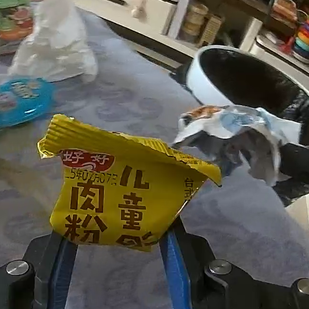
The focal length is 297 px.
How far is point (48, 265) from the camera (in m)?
0.081
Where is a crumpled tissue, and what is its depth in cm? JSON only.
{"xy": [55, 44], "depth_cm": 21.6}
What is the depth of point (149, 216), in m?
0.097
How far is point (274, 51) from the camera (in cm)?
113.8
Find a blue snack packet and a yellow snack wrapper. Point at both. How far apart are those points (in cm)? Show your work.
Blue snack packet: pixel (0, 115), depth ~ 18.3 cm
Yellow snack wrapper: pixel (124, 188), depth ~ 9.6 cm
Offset in the image plane ~ 8.5 cm
Depth offset = 18.3 - 9.6 = 8.7 cm
Straight-line distance = sqrt(offset in the image plane**2 + depth offset**2) = sqrt(8.5**2 + 8.7**2) = 12.2 cm
